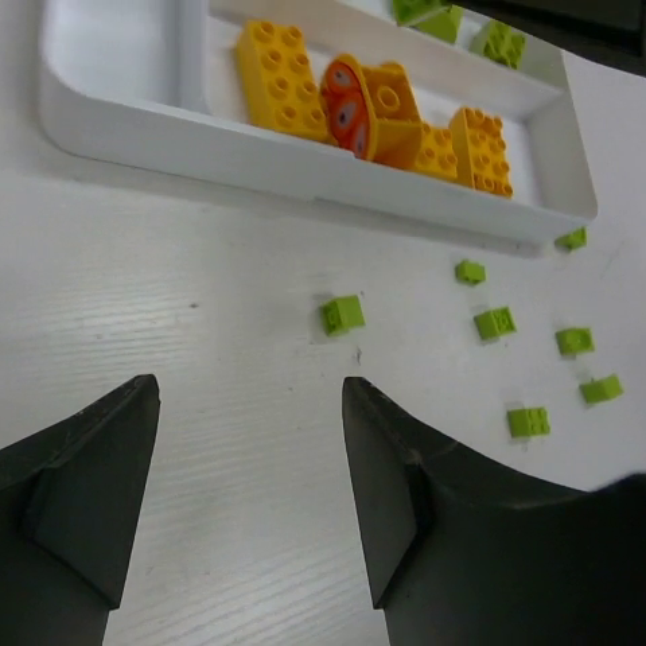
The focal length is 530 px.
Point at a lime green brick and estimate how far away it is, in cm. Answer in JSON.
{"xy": [342, 312], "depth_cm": 25.0}
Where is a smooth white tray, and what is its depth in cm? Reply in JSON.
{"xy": [168, 81], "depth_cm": 25.6}
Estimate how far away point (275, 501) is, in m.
0.227
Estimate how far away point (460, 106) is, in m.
0.352
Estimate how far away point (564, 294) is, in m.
0.353
